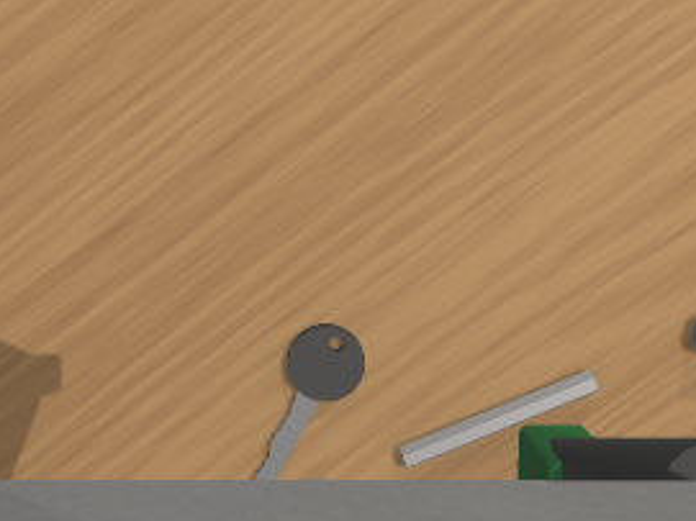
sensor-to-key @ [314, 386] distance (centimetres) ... 35.3
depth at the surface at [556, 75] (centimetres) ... 34.2
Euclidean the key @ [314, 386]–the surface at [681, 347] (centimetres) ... 9.3
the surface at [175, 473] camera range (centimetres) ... 35.9
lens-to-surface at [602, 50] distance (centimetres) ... 34.2
